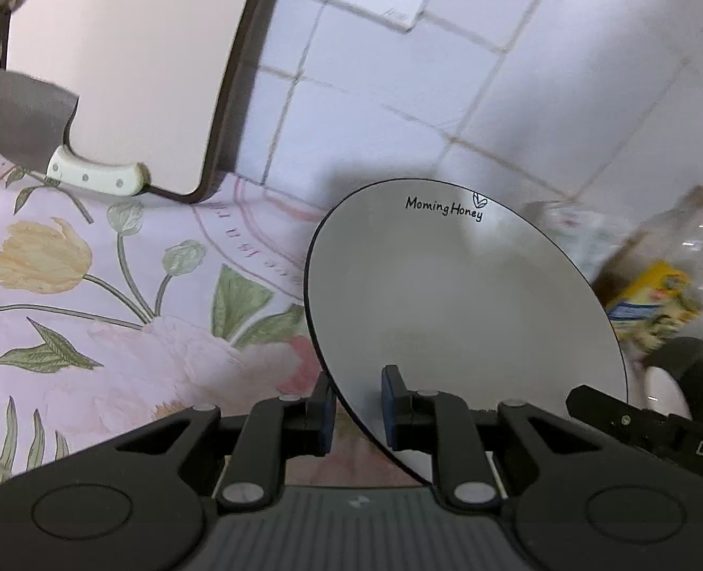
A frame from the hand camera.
<question>Can you tell how far the spot at (577, 527) is from the camera? Tell me briefly.</question>
<answer>The camera is 0.046m from the spot at (577, 527).</answer>
<question>what depth is the spot at (60, 37) at
Tell me briefly.</question>
<answer>I'd say 0.231m.</answer>
<question>is the spot at (648, 260) more distant from the lens than the spot at (127, 541)</question>
<answer>Yep</answer>
<question>So which is further, the spot at (508, 272) or the spot at (654, 400)? Tell me briefly.</question>
<answer>Looks like the spot at (654, 400).</answer>
<question>What depth would a depth sensor at the camera report for the spot at (655, 347)? Tell me briefly.</question>
<answer>About 0.421m from the camera.</answer>
<question>How far apart, point to point, are the spot at (577, 527) and the spot at (60, 37)? Tell me briefly.</question>
<answer>My estimate is 0.436m.</answer>
